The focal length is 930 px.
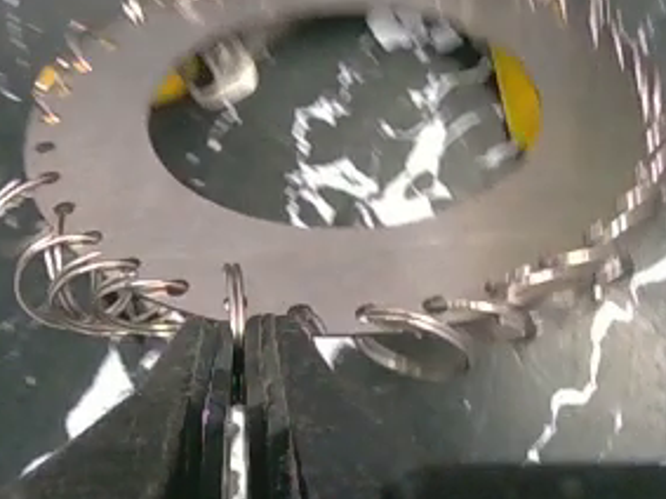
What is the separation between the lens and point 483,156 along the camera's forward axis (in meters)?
0.248

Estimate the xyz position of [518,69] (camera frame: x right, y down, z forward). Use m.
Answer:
(0.042, -0.041, 0.212)

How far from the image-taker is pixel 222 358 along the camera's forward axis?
0.421ft

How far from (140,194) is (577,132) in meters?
0.087

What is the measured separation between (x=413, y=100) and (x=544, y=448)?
0.317ft

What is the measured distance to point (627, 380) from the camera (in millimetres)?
238

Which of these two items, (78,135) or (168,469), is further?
(78,135)

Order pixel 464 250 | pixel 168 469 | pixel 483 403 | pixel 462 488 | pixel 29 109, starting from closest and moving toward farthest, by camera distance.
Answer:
1. pixel 462 488
2. pixel 168 469
3. pixel 464 250
4. pixel 483 403
5. pixel 29 109

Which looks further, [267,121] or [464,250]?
[267,121]

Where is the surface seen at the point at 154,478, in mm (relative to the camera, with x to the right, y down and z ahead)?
(-16, 20, 82)

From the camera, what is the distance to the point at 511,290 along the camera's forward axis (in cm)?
16.0

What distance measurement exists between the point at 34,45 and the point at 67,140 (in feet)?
0.296

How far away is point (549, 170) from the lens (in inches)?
7.03

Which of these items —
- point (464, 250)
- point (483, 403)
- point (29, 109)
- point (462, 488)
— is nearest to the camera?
point (462, 488)

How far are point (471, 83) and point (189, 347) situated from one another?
0.148 m

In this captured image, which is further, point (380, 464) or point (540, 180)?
point (540, 180)

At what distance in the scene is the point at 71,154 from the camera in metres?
0.191

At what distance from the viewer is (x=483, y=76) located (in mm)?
250

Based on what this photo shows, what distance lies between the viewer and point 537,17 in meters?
0.216

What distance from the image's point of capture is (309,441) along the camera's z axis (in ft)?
0.305

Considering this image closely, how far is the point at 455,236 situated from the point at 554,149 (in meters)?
0.031

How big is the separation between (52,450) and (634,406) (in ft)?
0.509

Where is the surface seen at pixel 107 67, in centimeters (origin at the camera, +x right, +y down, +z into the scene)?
(-5.4, -4.3, 21.5)
